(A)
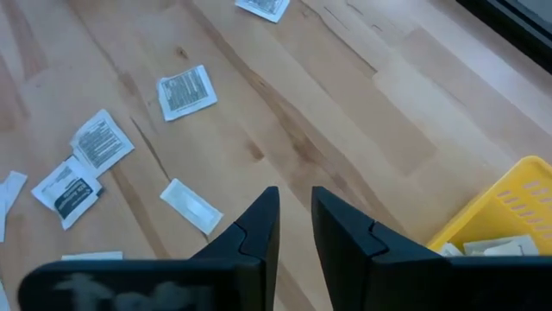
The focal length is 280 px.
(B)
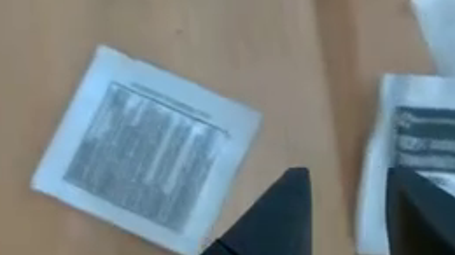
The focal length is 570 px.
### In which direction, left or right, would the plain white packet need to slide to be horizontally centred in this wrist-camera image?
right

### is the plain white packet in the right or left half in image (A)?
left

